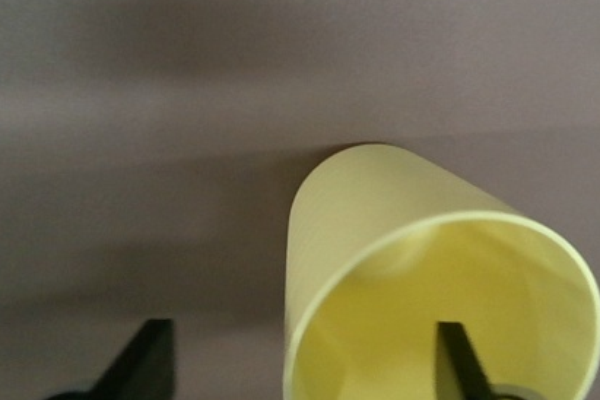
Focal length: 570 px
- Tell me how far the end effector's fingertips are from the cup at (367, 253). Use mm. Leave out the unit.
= 59
